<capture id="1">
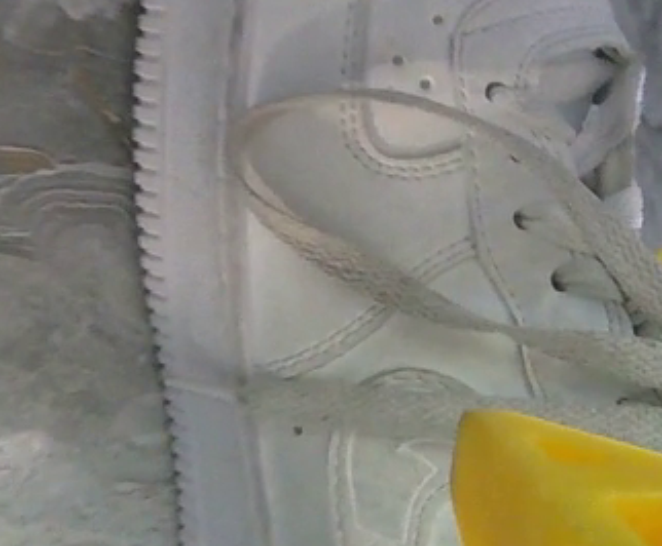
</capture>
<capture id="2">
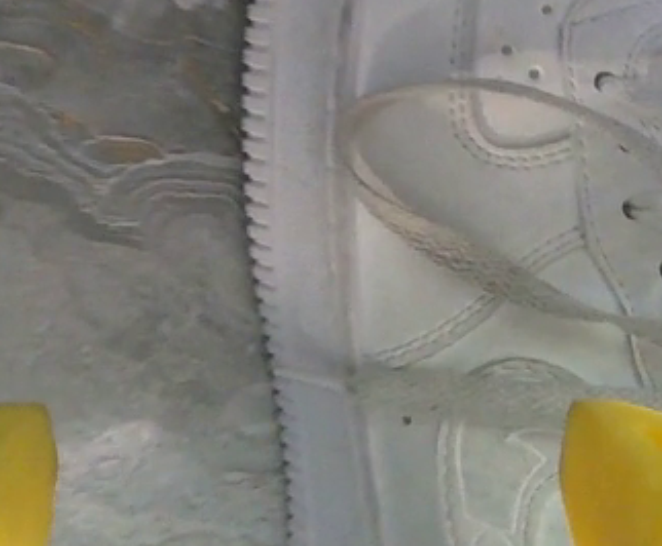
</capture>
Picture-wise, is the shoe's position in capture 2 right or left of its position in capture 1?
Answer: right
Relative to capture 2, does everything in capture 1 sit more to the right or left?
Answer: left
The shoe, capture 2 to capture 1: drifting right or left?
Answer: left
